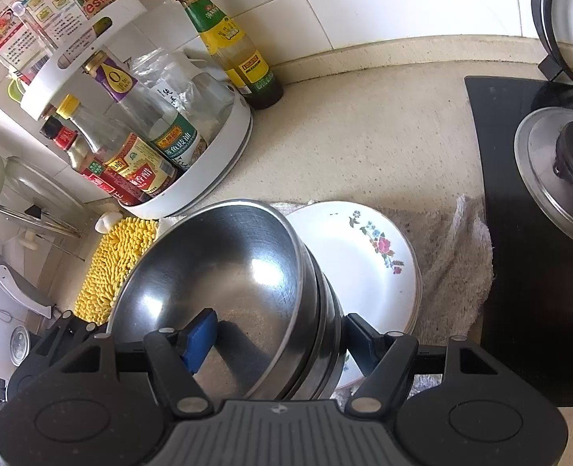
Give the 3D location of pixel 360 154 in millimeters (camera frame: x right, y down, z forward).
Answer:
(99, -105, 379)

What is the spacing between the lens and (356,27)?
0.388 m

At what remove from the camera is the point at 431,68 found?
0.380 metres

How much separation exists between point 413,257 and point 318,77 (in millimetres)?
404

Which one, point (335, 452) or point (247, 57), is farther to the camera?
point (247, 57)

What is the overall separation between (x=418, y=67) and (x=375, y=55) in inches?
2.92

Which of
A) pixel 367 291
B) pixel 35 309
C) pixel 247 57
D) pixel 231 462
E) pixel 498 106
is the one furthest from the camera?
pixel 35 309

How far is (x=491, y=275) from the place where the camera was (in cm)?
20.3

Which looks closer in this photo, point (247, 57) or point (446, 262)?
point (446, 262)

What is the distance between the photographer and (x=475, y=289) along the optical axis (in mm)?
206

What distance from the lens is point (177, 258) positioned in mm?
161

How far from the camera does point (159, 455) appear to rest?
0.037 metres

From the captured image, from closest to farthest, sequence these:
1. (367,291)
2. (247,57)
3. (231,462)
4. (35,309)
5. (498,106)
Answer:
(231,462) → (367,291) → (498,106) → (247,57) → (35,309)

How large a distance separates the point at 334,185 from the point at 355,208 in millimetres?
123

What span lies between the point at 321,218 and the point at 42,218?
0.646m

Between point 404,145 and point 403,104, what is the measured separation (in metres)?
0.080

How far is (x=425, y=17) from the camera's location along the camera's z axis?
32.8 centimetres

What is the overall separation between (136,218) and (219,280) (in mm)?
421

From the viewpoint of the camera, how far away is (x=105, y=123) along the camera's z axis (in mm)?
326

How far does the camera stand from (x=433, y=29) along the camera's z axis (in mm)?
344

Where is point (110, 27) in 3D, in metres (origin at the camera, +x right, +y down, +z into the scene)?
(-0.220, -0.269, 0.260)

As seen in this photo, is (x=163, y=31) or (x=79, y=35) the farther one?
(x=163, y=31)

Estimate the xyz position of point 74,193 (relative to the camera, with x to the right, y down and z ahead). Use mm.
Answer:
(-474, -96, 539)
